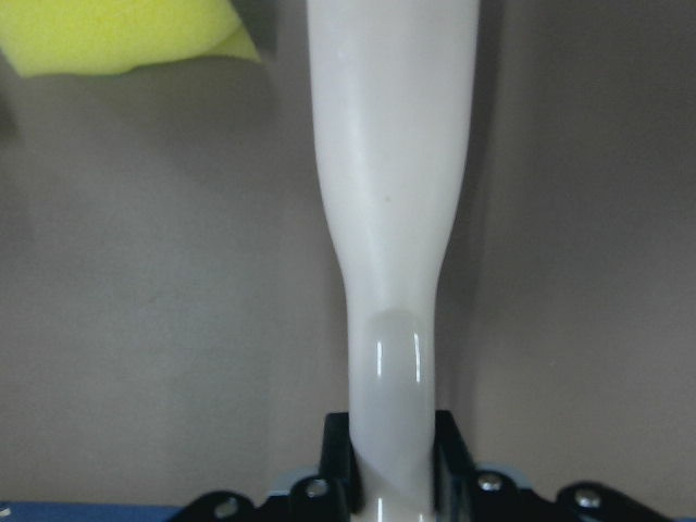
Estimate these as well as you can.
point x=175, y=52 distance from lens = 15.7 cm
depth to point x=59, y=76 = 16.4 cm
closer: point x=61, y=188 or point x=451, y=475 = Point x=451, y=475
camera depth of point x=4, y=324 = 18.0 cm
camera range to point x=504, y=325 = 18.8 cm
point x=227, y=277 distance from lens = 18.0 cm
